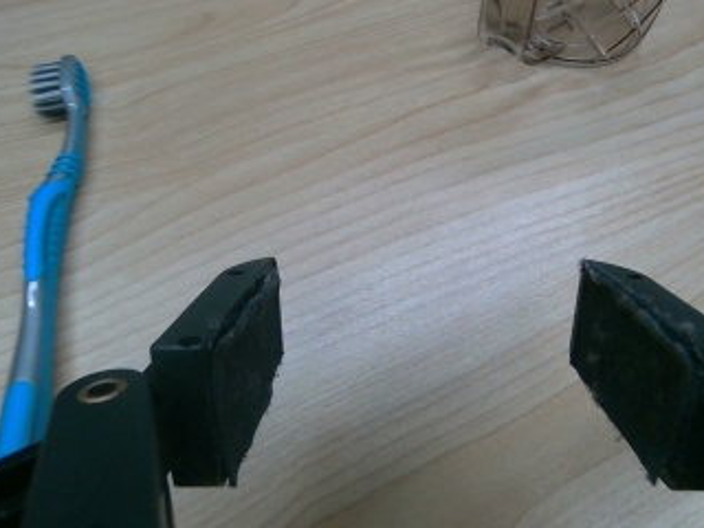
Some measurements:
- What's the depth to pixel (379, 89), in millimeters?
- Around 194 mm
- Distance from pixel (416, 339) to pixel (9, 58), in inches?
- Around 8.2 in
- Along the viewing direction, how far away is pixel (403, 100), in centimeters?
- Around 19.1 cm
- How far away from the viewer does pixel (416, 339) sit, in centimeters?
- Around 13.9 cm
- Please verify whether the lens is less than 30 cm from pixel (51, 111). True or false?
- True
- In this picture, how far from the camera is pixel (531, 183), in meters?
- Around 0.168 m
